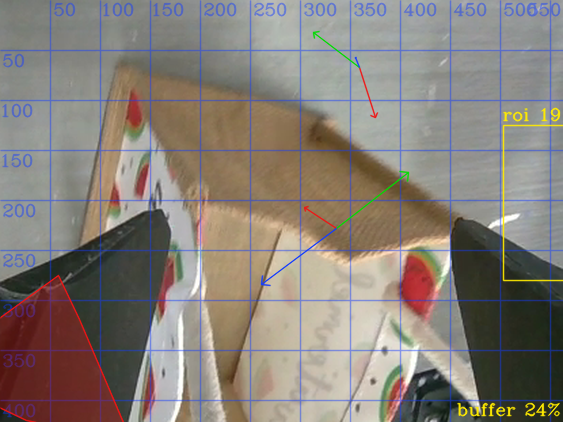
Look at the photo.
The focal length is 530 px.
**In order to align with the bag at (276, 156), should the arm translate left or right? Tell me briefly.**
My answer: left.

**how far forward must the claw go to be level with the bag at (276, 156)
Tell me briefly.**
Roughly 123 mm ahead of the tips.

